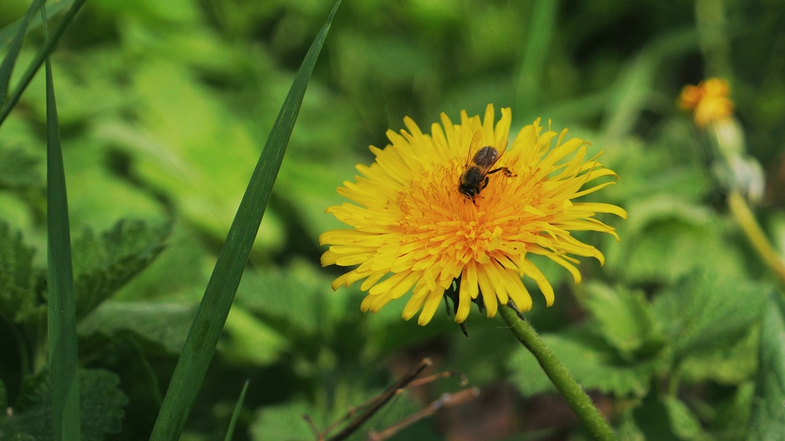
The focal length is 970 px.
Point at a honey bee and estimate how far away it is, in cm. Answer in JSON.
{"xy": [479, 168], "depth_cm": 14.9}
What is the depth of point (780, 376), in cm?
16.7
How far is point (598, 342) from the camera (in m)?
0.192
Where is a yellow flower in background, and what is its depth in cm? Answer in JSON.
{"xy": [461, 225], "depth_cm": 14.3}
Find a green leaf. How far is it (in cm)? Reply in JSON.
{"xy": [59, 280], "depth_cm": 14.0}
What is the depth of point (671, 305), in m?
0.200
